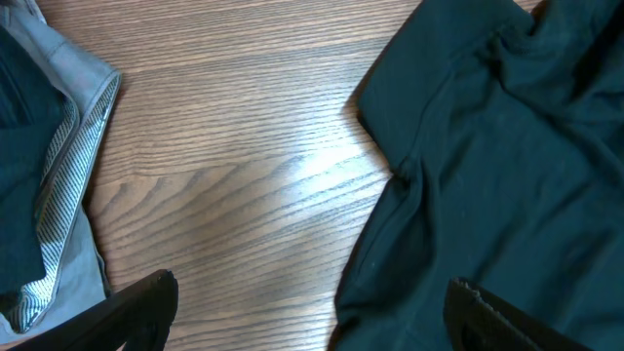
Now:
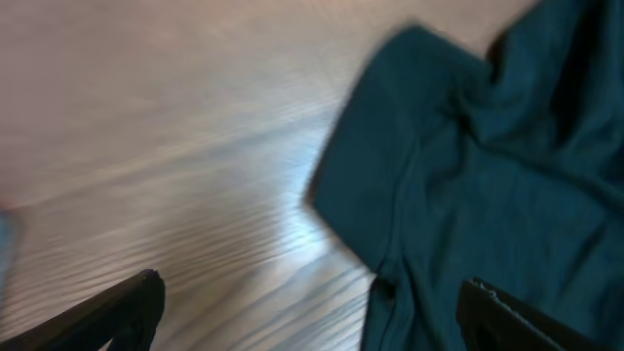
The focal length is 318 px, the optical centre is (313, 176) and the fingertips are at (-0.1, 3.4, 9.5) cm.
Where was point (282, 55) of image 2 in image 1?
out of view
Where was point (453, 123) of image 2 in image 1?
[486, 68]
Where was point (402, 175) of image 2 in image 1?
[433, 100]
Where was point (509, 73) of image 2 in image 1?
[547, 30]
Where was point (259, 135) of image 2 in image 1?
[321, 49]
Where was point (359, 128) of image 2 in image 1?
[406, 55]
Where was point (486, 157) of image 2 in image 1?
[507, 101]
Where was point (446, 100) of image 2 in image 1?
[484, 46]
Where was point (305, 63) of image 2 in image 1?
out of view
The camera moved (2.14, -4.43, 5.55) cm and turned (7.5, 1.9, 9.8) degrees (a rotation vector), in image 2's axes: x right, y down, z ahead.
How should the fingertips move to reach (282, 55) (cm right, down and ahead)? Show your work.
In image 1: out of view, so can't triangulate
Depth by eye ≈ 24.7 cm
Right of the camera = (x − centre x) × depth ÷ focal length = (282 − 313) × 24.7 ÷ 318 = -2.4 cm
Down from the camera = (y − centre y) × depth ÷ focal length = (55 − 176) × 24.7 ÷ 318 = -9.4 cm
From the fingertips = (right, down, depth) − fingertips = (-2.4, -9.4, 24.7) − (-0.1, 3.4, 9.5) = (-2.3, -12.8, 15.2) cm
Would the fingertips close on that exact spot? no
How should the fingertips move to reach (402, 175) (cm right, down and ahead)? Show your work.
In image 1: (433, 100)
Lens distortion: small
Without the rotation = (433, 100) rotated by (-7.5, -1.9, -9.8) degrees = (408, 126)
Parallax in y = 126 − 175 = -49 px
Pixels from centre = 126 − 176 = -50 px
Depth = (focal length × move down − pixels from centre × move ahead) ÷ parallax = (318 × (-4.43) − (-50) × 5.55) ÷ (-49) = (-1408.74 − (-277.5)) ÷ (-49) = -1131.24 ÷ (-49) = 23.1 cm
Right of the camera = (x − centre x) × depth ÷ focal length = (402 − 313) × 23.1 ÷ 318 = 6.5 cm
Down from the camera = (y − centre y) × depth ÷ focal length = (175 − 176) × 23.1 ÷ 318 = -0.1 cm
From the fingertips = (right, down, depth) − fingertips = (6.5, -0.1, 23.1) − (-0.1, 3.4, 9.5) = (6.6, -3.5, 13.6) cm
Would the fingertips close on that exact spot? no
